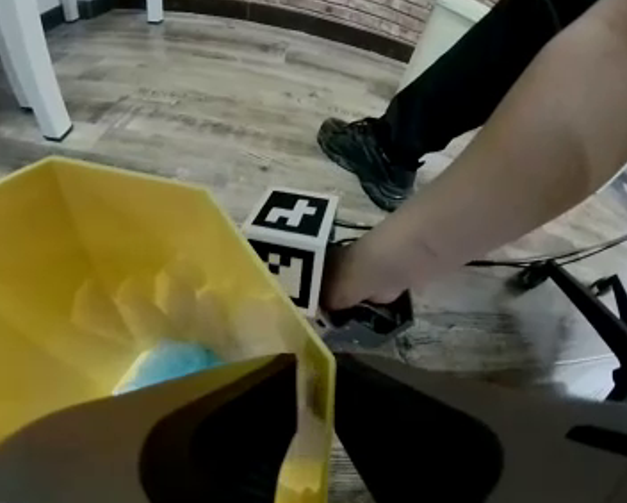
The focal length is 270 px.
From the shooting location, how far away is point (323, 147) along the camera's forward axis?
601mm

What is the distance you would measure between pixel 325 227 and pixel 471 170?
10.9 cm

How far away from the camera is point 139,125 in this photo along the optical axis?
0.52 m

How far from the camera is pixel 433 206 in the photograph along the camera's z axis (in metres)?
0.18

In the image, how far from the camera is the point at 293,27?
1046mm

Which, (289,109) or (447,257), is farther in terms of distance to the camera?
(289,109)

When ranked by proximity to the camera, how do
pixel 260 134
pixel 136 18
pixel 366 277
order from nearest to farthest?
pixel 366 277, pixel 260 134, pixel 136 18

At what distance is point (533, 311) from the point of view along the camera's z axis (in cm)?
52.5

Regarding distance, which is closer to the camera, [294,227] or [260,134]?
[294,227]

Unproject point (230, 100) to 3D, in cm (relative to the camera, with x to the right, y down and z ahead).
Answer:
(-22.3, -40.1, 63.7)

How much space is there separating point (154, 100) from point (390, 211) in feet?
2.14

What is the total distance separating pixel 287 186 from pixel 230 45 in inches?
30.05

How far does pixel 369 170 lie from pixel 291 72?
54.0 cm

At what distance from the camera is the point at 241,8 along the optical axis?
0.97 m

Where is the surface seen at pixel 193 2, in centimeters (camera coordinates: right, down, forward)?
(-59.3, -119.8, 93.0)

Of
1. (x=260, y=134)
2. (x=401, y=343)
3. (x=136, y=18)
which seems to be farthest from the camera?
(x=136, y=18)

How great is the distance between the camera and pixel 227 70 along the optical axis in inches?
28.48

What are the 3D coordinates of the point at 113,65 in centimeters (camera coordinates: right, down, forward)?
(-65.0, -58.6, 62.5)

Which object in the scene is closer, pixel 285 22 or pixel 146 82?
pixel 146 82

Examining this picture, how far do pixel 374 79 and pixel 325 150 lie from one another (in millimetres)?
602

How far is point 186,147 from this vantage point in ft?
1.69

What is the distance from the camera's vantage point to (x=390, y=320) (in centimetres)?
24.3

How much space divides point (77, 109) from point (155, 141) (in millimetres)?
291
